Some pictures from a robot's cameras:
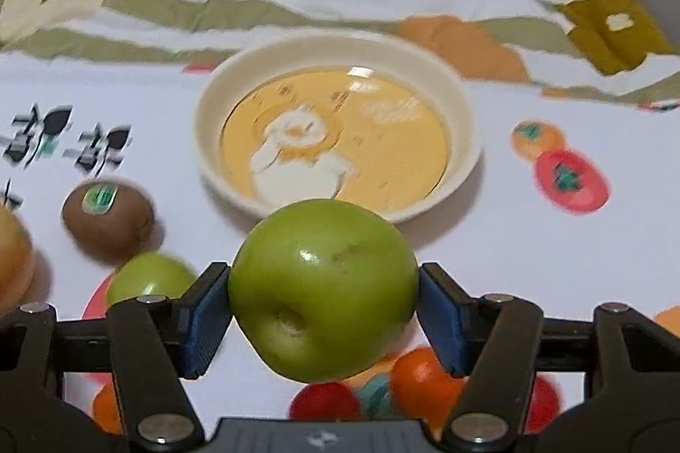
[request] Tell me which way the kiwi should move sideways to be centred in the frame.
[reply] Right
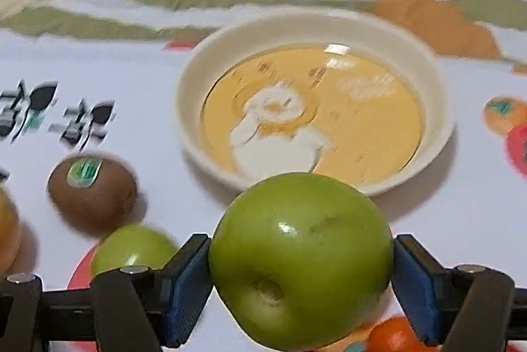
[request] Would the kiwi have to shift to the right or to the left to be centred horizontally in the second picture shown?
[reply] Right
